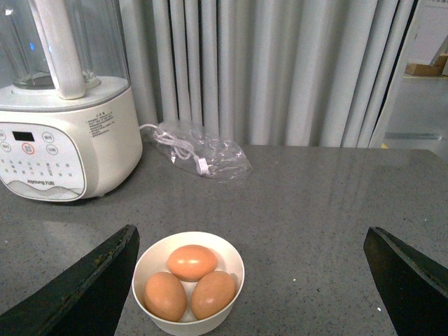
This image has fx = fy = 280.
Prompt: Scanning the picture right to left like Arabic text, which would you reach first, the white blender at x=71, y=140 or the egg at x=164, y=295?
Response: The egg.

Prompt: Sweeping your gaze from the left side of the picture, which of the white blender at x=71, y=140 or the egg at x=164, y=295 would you notice earlier?
Response: The white blender.

